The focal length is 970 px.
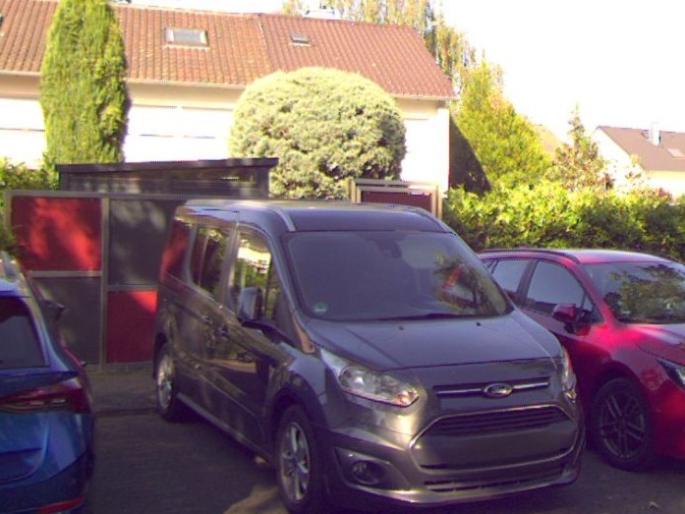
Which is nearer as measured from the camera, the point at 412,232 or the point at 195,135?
the point at 412,232

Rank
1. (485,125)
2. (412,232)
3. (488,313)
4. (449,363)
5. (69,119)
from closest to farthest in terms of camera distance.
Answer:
1. (449,363)
2. (488,313)
3. (412,232)
4. (69,119)
5. (485,125)

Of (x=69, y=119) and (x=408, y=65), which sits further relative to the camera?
(x=408, y=65)

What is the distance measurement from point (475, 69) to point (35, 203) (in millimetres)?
26673

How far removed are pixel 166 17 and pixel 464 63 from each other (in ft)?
40.3

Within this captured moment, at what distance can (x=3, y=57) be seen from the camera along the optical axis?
84.5ft

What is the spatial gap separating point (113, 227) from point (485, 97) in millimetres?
25136

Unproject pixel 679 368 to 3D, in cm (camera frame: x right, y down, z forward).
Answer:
(225, 72, 625)

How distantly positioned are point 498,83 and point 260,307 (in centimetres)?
3214

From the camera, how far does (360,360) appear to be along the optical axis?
207 inches

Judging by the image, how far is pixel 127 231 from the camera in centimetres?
1083

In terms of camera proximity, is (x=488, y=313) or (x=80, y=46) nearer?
(x=488, y=313)

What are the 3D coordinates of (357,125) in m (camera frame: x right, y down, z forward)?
(0.31, -2.46, 18.89)

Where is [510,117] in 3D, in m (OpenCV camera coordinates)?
(5.97, -4.75, 33.59)

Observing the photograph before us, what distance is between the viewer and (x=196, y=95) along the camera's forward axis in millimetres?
27393

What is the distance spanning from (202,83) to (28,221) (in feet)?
57.0

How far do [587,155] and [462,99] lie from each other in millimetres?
6786

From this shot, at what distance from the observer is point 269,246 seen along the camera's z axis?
247 inches

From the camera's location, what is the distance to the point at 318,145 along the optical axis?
61.1 ft

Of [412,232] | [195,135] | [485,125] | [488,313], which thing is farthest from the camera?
[485,125]

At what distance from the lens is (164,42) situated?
28323 millimetres

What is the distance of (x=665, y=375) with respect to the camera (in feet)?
20.3

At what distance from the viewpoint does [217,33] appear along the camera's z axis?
2940cm
